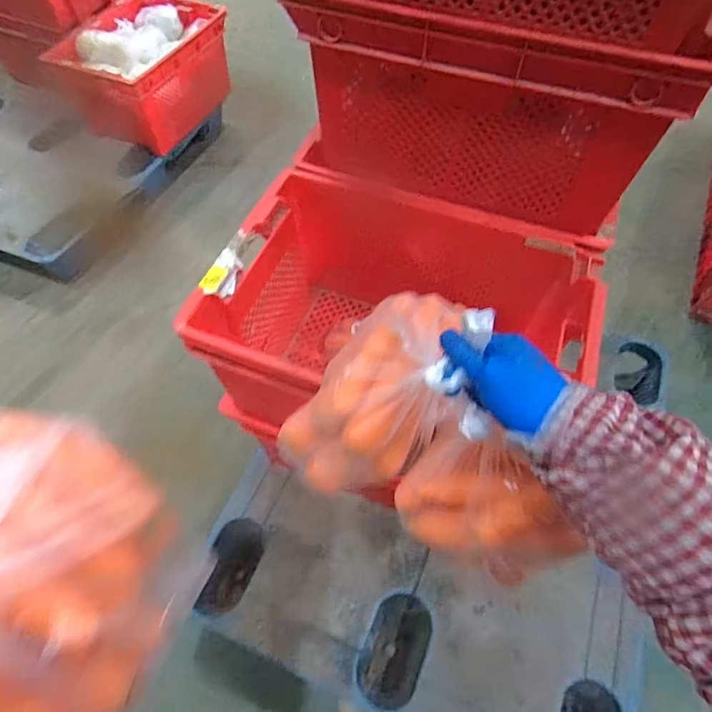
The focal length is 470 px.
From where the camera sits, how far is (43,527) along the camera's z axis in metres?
0.279

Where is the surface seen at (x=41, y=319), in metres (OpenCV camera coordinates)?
(-1.087, -0.127, 1.636)

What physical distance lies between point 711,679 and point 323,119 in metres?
0.806

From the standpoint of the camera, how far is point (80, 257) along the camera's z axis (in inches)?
64.98

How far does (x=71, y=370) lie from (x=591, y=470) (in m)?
1.666

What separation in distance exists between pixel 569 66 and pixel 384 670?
114.6 cm

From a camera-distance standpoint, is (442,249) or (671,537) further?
(442,249)

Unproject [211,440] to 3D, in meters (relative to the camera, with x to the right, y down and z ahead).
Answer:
(-0.411, 0.241, 1.347)

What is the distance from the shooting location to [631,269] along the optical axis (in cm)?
155.6

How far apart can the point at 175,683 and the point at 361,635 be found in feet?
1.496

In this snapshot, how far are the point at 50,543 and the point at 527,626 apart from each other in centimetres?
96.8

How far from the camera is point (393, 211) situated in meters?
0.878

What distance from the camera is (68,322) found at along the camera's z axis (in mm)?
1613

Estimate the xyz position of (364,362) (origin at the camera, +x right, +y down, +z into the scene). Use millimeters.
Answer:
(7, 5, 425)

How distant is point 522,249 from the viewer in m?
0.824

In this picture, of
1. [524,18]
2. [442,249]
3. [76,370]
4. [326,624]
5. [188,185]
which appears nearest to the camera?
[524,18]

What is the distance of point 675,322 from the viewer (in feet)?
4.301

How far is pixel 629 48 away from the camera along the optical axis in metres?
0.550

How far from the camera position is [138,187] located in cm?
167.7

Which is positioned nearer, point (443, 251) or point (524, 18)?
point (524, 18)

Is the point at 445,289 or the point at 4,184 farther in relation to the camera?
the point at 4,184

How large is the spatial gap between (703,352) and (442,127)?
960 millimetres

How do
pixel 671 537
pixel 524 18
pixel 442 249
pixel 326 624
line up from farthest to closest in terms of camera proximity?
pixel 326 624, pixel 442 249, pixel 524 18, pixel 671 537
